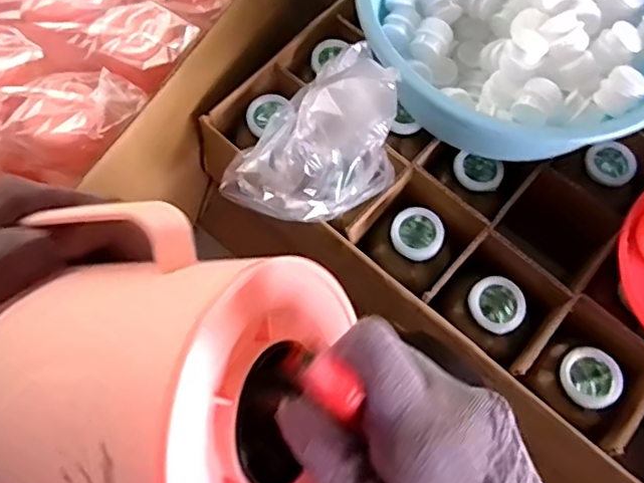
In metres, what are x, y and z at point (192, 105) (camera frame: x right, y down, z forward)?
(-0.157, -0.165, 0.706)

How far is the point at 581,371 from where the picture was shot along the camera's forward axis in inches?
25.17

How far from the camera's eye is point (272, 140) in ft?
2.030

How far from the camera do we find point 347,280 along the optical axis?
2.141 ft

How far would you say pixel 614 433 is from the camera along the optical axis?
0.627 metres

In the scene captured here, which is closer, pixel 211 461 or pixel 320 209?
pixel 211 461

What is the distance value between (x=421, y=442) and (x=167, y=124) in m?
0.566

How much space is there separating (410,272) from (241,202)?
215mm

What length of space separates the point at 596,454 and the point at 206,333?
559 mm

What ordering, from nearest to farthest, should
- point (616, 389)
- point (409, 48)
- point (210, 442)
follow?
point (210, 442), point (616, 389), point (409, 48)

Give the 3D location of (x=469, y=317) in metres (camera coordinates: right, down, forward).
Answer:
(0.169, 0.086, 0.675)

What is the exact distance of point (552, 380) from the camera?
0.650 meters

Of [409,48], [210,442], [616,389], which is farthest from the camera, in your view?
[409,48]

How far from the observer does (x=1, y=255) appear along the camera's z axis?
286 millimetres

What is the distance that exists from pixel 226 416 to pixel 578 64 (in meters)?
0.552

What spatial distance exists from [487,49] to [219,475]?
1.954 ft

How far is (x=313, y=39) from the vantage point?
758mm

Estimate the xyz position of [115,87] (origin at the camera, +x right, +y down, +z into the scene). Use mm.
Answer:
(-228, -171, 644)

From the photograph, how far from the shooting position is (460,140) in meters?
0.697

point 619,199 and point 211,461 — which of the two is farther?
point 619,199

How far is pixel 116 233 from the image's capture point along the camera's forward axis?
318 mm

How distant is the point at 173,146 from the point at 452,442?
0.589 m
